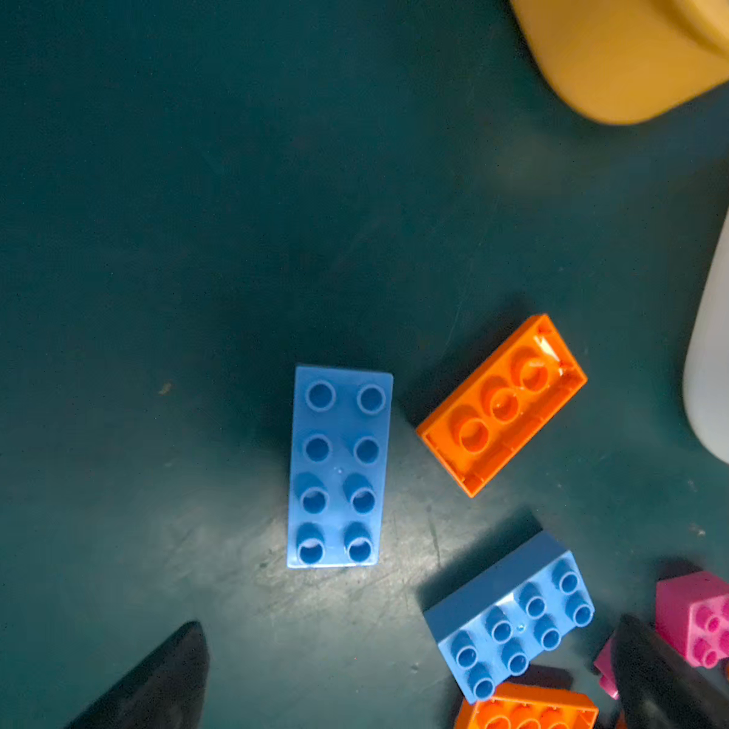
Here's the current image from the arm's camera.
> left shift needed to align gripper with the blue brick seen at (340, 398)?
yep
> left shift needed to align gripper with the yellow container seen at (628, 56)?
nope
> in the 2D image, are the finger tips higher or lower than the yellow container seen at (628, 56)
The finger tips are lower in the 2D image.
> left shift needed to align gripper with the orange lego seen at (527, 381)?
nope
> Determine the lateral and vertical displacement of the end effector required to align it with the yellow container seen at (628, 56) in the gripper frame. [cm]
Move the gripper 6.5 cm to the right and 11.7 cm up.
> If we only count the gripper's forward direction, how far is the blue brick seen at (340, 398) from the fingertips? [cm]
Roughly 5.4 cm ahead of the tips.
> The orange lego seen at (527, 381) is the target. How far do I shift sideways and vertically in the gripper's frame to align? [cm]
The sideways and vertical offset from the gripper's axis to the orange lego seen at (527, 381) is 4.8 cm to the right and 2.1 cm up.
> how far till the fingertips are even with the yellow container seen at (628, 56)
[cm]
8.4 cm or so.
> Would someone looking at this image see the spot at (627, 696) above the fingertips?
Nope.
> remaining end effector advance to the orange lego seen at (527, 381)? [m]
0.082 m along the approach axis.
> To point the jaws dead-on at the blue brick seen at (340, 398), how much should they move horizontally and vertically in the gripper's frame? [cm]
The alignment correction needed for the blue brick seen at (340, 398) in the gripper's frame is 2.0 cm to the left and 2.9 cm up.
